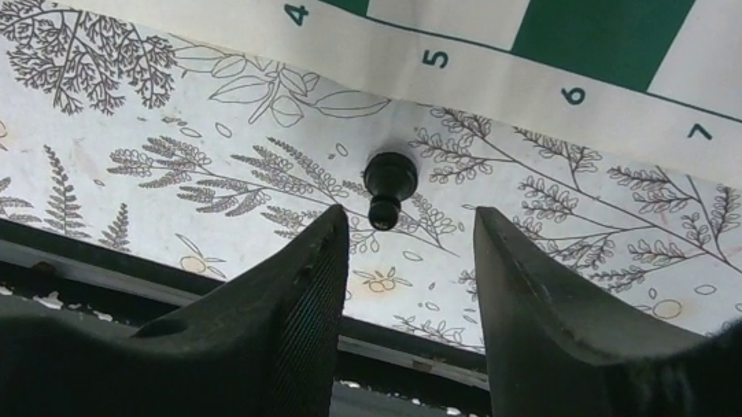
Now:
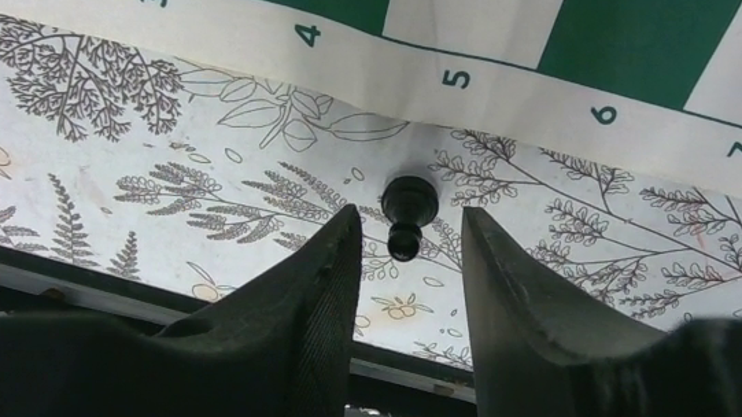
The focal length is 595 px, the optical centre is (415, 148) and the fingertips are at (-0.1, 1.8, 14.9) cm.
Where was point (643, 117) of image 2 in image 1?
[610, 98]
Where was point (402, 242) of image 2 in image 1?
[381, 212]
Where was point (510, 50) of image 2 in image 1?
[487, 32]
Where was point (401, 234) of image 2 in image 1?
[381, 205]
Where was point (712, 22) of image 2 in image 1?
[673, 9]
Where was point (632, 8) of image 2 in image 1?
out of view
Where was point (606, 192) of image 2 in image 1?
[576, 170]
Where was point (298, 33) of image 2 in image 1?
[287, 13]
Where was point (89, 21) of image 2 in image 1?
out of view
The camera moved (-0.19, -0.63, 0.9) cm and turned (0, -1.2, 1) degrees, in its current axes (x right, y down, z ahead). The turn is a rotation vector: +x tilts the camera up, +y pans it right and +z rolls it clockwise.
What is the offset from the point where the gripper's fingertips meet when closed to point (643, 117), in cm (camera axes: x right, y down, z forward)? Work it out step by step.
In image 1: (610, 98)
Lens distortion: small
With the camera's turn undone = (610, 98) rotated by (0, 1.2, -1) degrees = (623, 94)
Shift in y = 94 - 117 = -23 px
Pixels from centre = 94 - 148 = -54 px
Depth = (focal length × move down - pixels from centre × move ahead) / shift = (595 × (-0.63) - (-54) × 0.9) / (-23) = (-374.85 - (-48.6)) / (-23) = -326.25 / (-23) = 14.2 cm
Right of the camera = (x - centre x) × depth / focal length = (643 - 415) × 14.2 / 595 = 5.4 cm
Down from the camera = (y - centre y) × depth / focal length = (117 - 148) × 14.2 / 595 = -0.7 cm
Offset = (right, down, depth) - fingertips = (5.4, -0.7, 14.2) - (-0.1, 1.8, 14.9) = (5.5, -2.5, -0.7) cm
Between the fingers? no
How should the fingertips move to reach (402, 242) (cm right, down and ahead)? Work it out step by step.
In image 1: (381, 212)
Lens distortion: small
With the camera's turn undone = (381, 212) rotated by (0, 1.2, -1) degrees = (395, 212)
Shift in y = 212 - 242 = -30 px
Pixels from centre = 212 - 148 = 64 px
Depth = (focal length × move down - pixels from centre × move ahead) / shift = (595 × (-0.63) - 64 × 0.9) / (-30) = (-374.85 - 57.6) / (-30) = -432.45 / (-30) = 14.4 cm
Right of the camera = (x - centre x) × depth / focal length = (402 - 415) × 14.4 / 595 = -0.3 cm
Down from the camera = (y - centre y) × depth / focal length = (242 - 148) × 14.4 / 595 = 2.3 cm
Offset = (right, down, depth) - fingertips = (-0.3, 2.3, 14.4) - (-0.1, 1.8, 14.9) = (-0.2, 0.5, -0.5) cm
Between the fingers? yes
